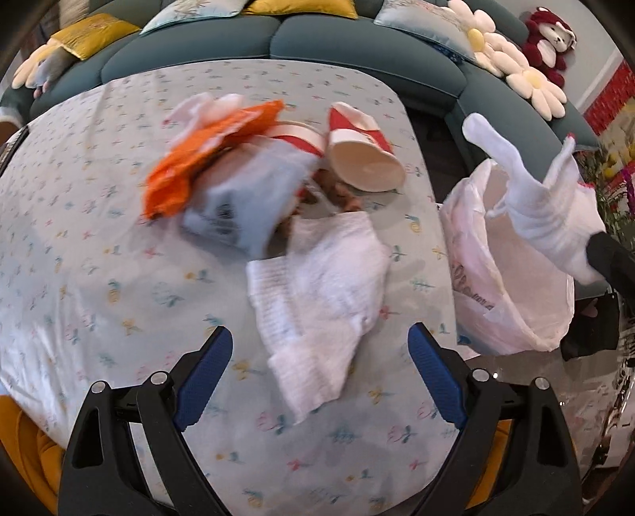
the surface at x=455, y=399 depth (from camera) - 6.3cm
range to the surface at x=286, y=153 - 15.1cm
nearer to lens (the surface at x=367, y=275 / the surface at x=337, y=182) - the surface at x=367, y=275
